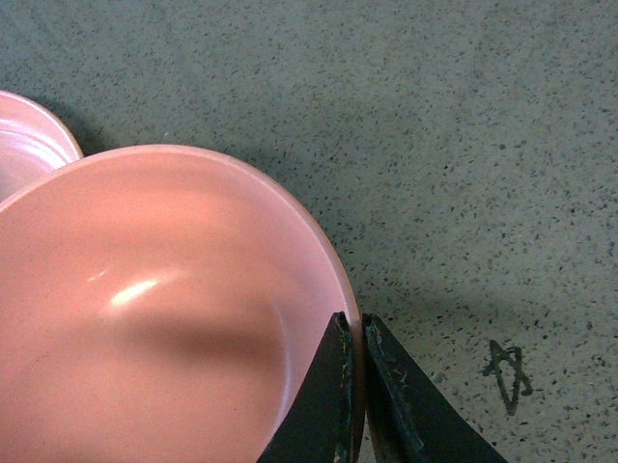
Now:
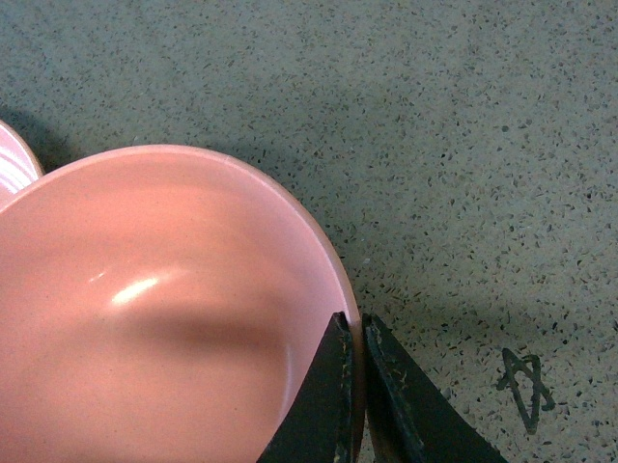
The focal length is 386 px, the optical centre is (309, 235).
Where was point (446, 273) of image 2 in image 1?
[443, 271]
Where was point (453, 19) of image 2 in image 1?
[461, 46]
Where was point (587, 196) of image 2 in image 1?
[571, 211]
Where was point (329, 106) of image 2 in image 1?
[345, 116]
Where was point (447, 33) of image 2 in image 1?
[455, 57]
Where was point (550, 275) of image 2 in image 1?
[535, 278]
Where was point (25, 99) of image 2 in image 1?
[63, 92]
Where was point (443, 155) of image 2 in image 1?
[446, 167]
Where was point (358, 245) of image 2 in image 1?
[366, 242]
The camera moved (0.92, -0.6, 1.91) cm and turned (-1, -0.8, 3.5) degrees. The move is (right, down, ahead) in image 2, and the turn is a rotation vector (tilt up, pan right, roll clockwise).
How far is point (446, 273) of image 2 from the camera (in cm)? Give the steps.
Same point in image 1: (443, 271)
Lens distortion: small
Corrected for the turn = (443, 271) rotated by (1, 0.8, -3.5) degrees = (451, 256)
Parallax in y = 256 - 273 = -17 px
Pixels from centre = 256 - 235 = 21 px
Depth = (focal length * move down - pixels from centre * move ahead) / parallax = (386 * (-0.6) - 21 * 1.91) / (-17) = (-231.6 - 40.11) / (-17) = -271.71 / (-17) = 16.0 cm
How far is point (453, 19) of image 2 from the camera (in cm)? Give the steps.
Same point in image 1: (461, 46)
Lens distortion: small
Corrected for the turn = (461, 46) rotated by (1, 0.8, -3.5) degrees = (456, 27)
Parallax in y = 27 - 19 = 8 px, too small to triangulate
Estimated depth: about 20.6 cm
